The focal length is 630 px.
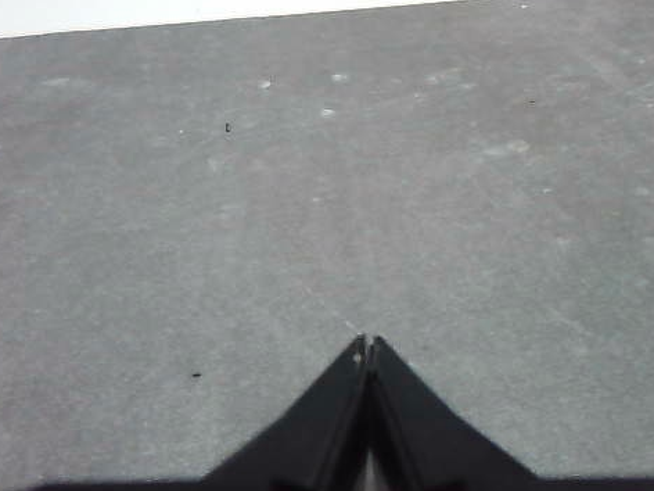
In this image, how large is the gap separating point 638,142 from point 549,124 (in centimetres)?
6.2

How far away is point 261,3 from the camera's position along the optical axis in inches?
27.11

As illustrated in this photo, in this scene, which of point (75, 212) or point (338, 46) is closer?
point (75, 212)

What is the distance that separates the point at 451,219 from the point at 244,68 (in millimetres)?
300

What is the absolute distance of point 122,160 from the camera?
0.45 metres

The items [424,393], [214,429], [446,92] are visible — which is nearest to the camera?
[424,393]

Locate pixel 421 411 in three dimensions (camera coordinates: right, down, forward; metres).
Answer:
(0.015, 0.025, 0.096)

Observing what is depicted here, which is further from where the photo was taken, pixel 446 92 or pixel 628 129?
pixel 446 92

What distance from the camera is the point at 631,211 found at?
34.9 centimetres

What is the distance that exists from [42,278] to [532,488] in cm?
33.3

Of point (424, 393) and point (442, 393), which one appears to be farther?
point (442, 393)

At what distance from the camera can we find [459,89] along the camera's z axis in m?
0.51

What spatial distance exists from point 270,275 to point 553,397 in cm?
15.1

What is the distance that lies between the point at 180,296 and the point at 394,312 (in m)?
0.11

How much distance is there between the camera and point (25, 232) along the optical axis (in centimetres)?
38.1

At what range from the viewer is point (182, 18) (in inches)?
27.24

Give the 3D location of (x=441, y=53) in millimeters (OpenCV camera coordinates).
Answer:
(106, -178, 575)

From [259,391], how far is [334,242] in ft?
0.36

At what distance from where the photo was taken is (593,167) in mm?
391

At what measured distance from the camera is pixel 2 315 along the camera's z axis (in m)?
0.32

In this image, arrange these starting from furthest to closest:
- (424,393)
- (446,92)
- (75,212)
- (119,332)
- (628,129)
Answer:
(446,92) → (628,129) → (75,212) → (119,332) → (424,393)

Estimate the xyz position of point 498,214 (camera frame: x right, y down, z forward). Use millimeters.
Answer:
(99, -18, 358)

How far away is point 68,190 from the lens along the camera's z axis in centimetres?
41.6
